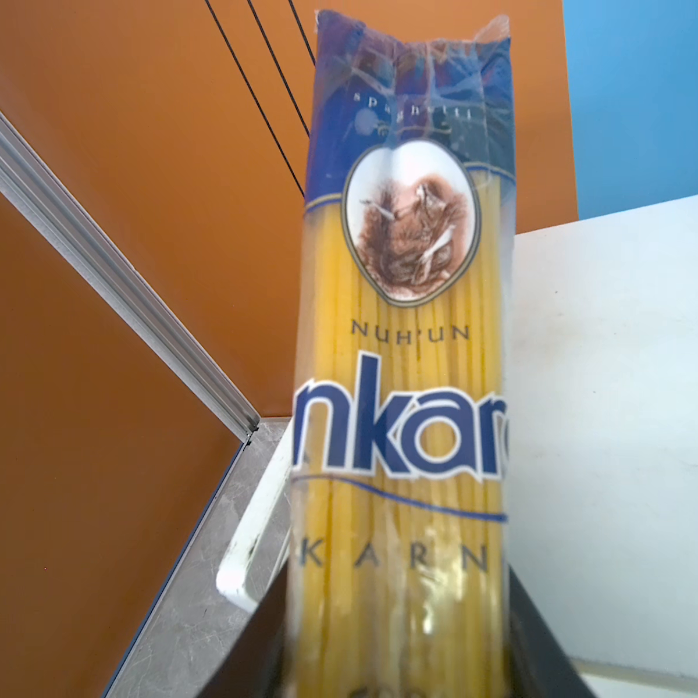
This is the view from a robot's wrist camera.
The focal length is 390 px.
Question: How far away is the blue-and-yellow ankara pasta package from the hand's fingertips?
Answer: approx. 3.7 centimetres

